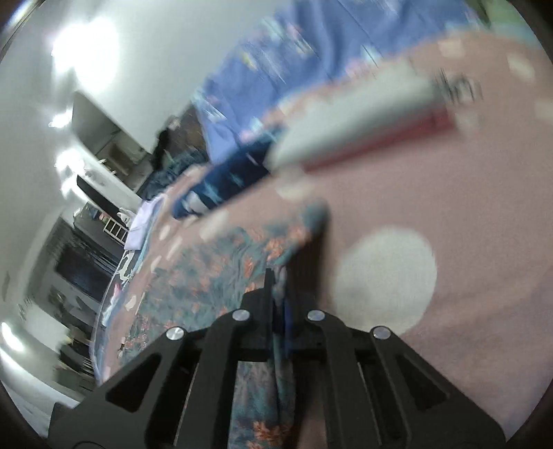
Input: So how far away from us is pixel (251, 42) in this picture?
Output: 730 mm.
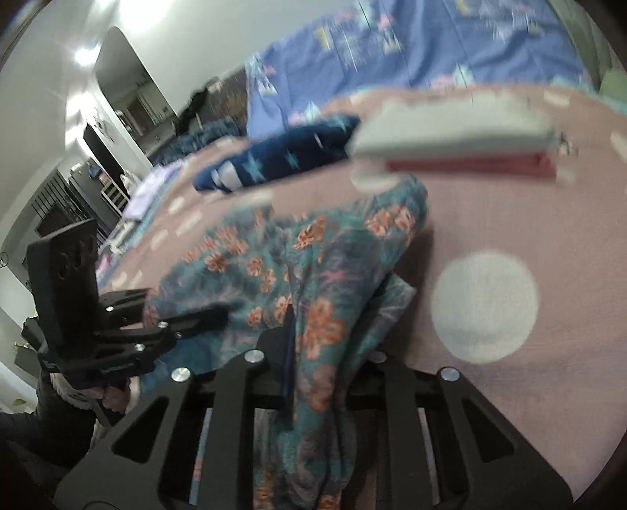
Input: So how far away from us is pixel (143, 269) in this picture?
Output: 388 mm.
